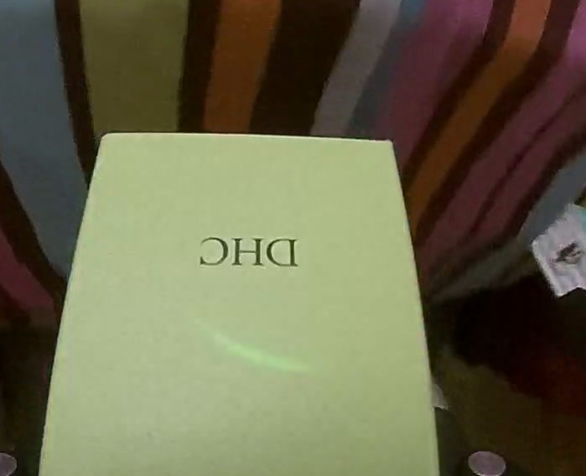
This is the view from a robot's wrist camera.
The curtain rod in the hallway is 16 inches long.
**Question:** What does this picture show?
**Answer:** A pale green box with upside-down "DHC" lettering sits in front of a colourful striped fabric.

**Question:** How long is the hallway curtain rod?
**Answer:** The hallway curtain rod is 16 inches long.

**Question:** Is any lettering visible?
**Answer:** Yes, some lettering is visible.

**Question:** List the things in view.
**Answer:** A pale green box, a striped fabric and a small white item with a dark mark.

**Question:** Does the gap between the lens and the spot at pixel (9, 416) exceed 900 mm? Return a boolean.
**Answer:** False

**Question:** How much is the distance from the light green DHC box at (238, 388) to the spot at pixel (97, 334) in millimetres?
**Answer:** 25

